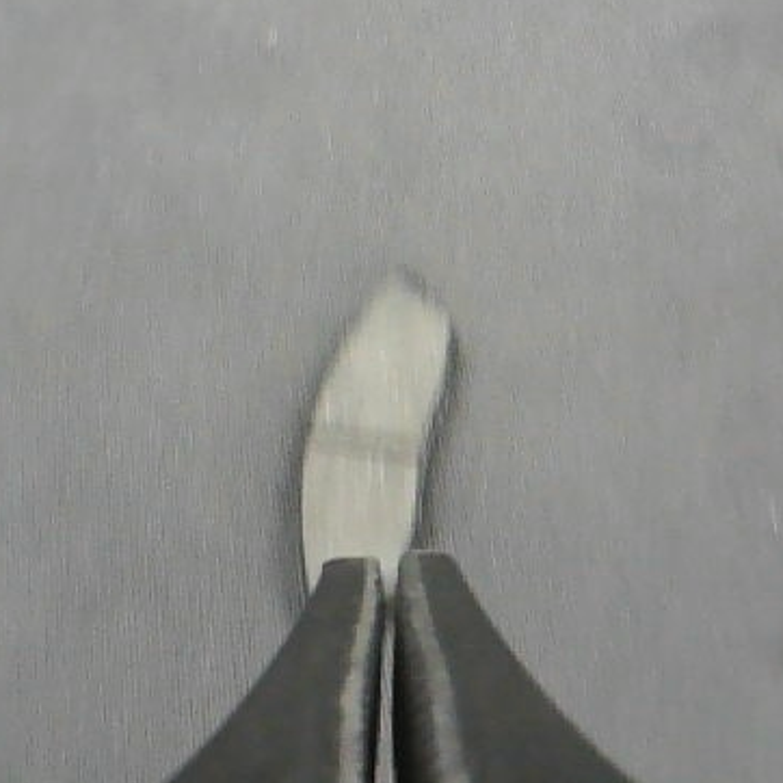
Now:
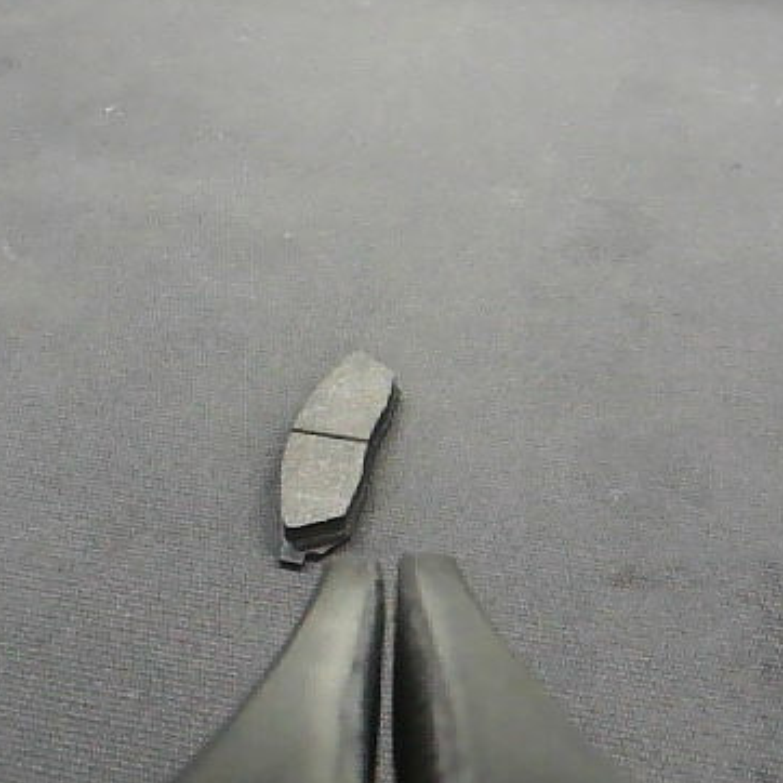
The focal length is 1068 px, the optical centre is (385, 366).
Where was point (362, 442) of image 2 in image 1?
[412, 455]
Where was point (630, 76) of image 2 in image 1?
out of view
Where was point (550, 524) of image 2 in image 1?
[683, 567]
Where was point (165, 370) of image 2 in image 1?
[122, 309]
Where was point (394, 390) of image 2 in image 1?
[451, 342]
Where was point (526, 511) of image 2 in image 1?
[648, 545]
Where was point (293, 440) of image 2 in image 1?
[314, 456]
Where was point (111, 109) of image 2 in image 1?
out of view
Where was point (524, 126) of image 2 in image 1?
out of view
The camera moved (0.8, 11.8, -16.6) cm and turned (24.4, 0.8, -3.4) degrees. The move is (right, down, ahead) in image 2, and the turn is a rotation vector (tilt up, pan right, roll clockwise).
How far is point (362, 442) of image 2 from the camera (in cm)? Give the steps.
In image 1: (412, 455)
Lens distortion: small
With the camera's turn undone = (412, 455) rotated by (-24.4, -0.8, 3.4) degrees = (379, 963)
Parallax in y = 963 - 442 = 521 px
Pixels from centre = 963 - 366 = 597 px
Depth = (focal length * move down - pixels from centre * move ahead) / parallax = (1068 * 11.8 - 597 * (-16.6)) / 521 = (12602.4 - (-9910.2)) / 521 = 22512.6 / 521 = 43.2 cm
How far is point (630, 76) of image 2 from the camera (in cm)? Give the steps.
In image 1: out of view, so can't triangulate
Depth by eye ~ 69.3 cm
